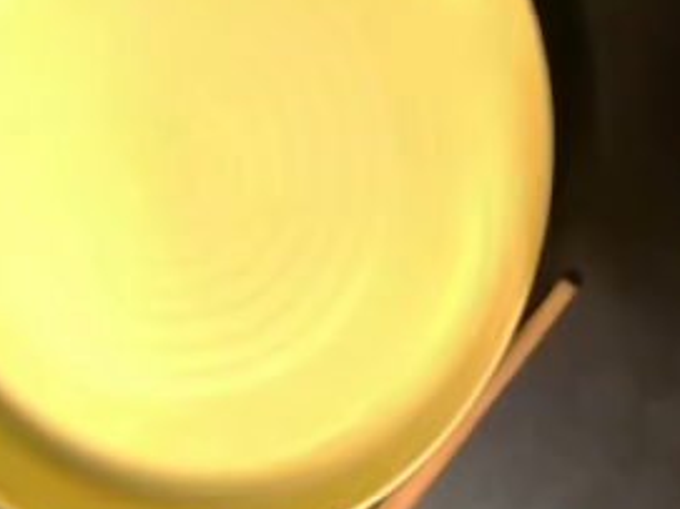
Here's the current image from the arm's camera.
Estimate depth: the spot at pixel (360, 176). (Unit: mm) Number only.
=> 194
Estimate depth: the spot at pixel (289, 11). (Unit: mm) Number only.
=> 197
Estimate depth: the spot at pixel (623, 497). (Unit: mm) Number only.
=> 180
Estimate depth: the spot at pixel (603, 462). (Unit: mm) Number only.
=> 182
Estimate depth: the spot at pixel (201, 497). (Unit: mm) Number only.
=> 206
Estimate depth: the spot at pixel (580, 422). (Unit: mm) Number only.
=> 183
